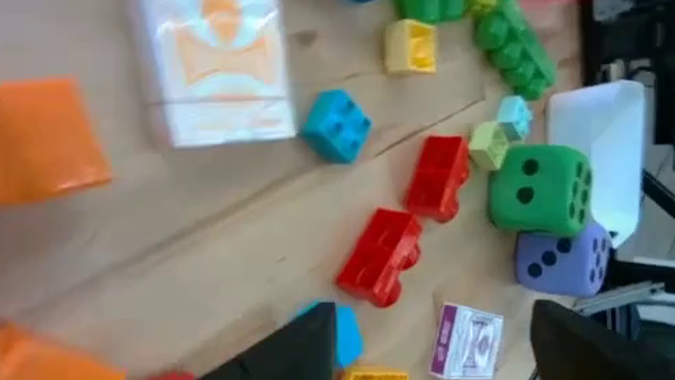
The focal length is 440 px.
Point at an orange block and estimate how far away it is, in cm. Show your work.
Position in the image: (30, 150)
Opposite edges: (25, 82), (36, 199)
Size in the image = sqrt((36 - 25)**2 + (199 - 82)**2) = 118 px
Actual size ~ 3.1 cm
Distance from the camera = focal length * actual size / size in the image = 440 * 3.1 / 118 = 11.6 cm
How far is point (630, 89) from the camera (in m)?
0.553
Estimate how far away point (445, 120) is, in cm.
37.3
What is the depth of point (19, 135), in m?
0.116
